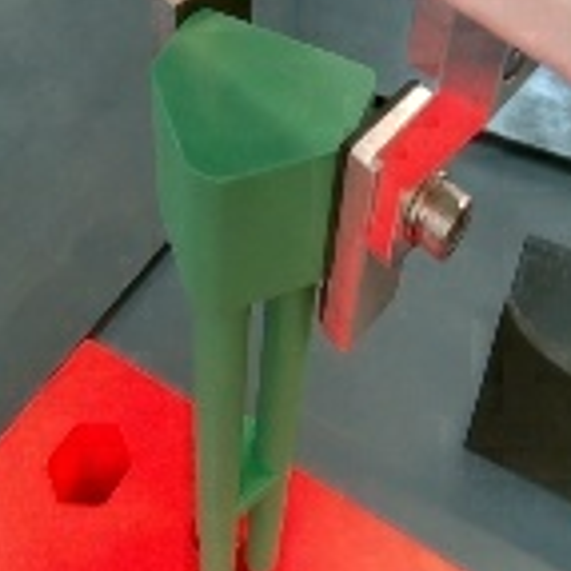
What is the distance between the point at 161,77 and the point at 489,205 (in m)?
0.378

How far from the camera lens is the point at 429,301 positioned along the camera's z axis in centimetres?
39.7

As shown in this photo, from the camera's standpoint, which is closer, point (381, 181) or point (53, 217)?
point (381, 181)

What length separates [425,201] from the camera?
113 mm

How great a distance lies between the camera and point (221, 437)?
15.8 centimetres

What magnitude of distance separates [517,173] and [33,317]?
0.350 m

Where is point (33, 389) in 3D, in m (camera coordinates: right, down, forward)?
(-0.139, 0.043, 0.332)

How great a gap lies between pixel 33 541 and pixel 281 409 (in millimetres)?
124

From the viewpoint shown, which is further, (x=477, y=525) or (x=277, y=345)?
(x=477, y=525)

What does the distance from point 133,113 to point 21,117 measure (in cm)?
7.8

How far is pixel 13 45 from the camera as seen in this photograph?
36.1 cm

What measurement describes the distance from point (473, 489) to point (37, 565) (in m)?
0.209

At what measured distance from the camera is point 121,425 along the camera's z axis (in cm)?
26.7

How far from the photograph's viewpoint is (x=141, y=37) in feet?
1.405

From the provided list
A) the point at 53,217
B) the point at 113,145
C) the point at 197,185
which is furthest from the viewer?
the point at 113,145

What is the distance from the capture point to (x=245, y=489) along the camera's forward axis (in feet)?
0.604

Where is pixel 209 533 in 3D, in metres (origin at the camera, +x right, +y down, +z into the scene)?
(-0.023, 0.055, 0.180)

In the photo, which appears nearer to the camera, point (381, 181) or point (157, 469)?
point (381, 181)

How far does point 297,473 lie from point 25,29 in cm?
25.9

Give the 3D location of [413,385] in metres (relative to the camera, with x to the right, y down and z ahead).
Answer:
(0.071, 0.043, 0.356)

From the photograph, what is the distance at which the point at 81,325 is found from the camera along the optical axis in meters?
0.360

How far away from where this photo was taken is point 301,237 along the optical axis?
0.118 metres

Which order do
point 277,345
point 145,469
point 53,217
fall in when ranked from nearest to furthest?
1. point 277,345
2. point 145,469
3. point 53,217
